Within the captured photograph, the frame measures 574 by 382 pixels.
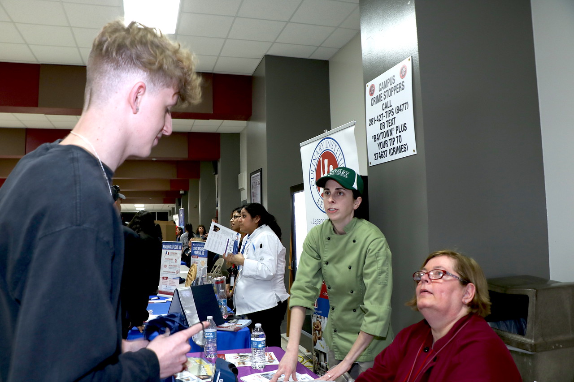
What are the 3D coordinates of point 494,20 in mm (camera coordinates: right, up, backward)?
(1125, 924, -2240)

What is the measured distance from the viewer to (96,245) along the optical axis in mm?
671

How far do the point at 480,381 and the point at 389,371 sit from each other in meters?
0.45

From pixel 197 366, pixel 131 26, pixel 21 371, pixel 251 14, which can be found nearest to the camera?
pixel 21 371

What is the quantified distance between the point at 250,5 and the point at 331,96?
5.89ft

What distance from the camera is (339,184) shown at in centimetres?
219

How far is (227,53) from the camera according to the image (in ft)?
17.1

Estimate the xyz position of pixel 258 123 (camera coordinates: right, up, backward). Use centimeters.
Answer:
(-38, 92, -564)

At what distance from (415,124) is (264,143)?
11.0ft

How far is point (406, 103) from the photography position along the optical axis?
2166 millimetres

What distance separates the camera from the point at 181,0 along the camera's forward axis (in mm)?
3883

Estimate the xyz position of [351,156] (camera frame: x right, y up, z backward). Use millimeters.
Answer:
(411, 217, -2635)

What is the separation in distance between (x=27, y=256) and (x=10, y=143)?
8988 millimetres

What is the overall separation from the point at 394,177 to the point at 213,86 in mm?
4186

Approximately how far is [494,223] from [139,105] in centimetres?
192

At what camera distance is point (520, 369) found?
1.75 meters

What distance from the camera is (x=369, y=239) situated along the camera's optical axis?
2.01m

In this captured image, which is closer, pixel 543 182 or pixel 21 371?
pixel 21 371

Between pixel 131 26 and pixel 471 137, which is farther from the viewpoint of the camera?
pixel 471 137

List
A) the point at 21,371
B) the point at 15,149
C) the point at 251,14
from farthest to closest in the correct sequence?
the point at 15,149 > the point at 251,14 > the point at 21,371

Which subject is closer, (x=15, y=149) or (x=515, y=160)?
(x=515, y=160)

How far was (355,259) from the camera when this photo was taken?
6.66ft

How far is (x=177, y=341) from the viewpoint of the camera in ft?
2.71
